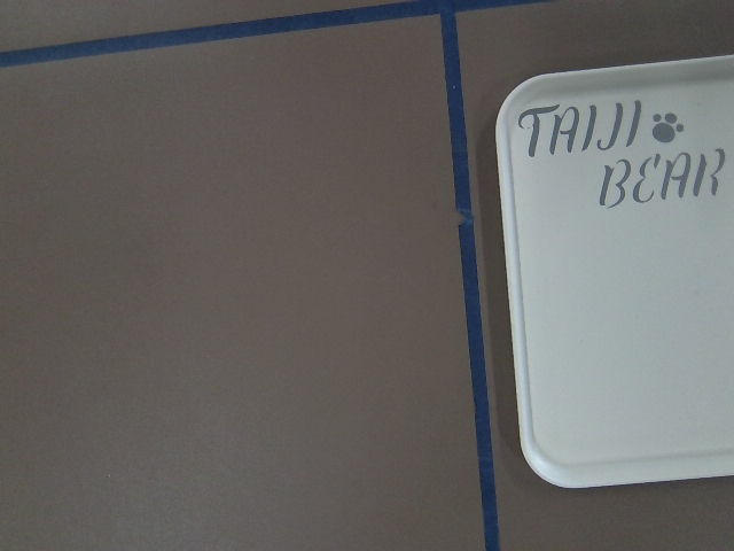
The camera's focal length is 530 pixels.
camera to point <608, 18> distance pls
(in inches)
13.3 in.

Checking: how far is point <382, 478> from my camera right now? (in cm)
36.5 cm.

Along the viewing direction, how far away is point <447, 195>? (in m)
0.351 m.

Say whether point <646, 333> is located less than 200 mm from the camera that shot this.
No.

